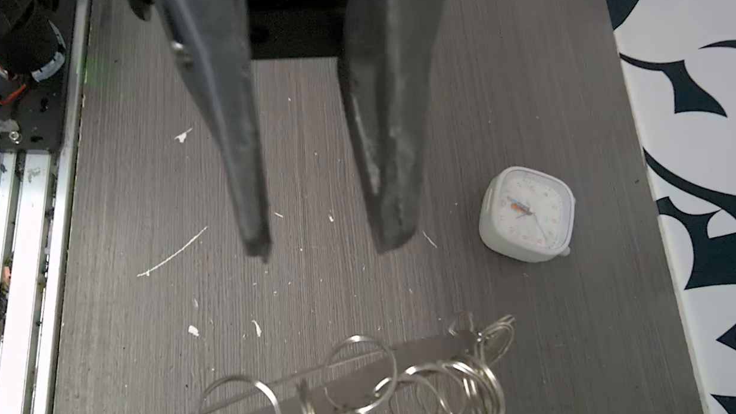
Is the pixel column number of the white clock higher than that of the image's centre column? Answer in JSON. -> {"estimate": "yes"}
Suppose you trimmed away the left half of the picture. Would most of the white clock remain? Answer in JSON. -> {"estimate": "yes"}
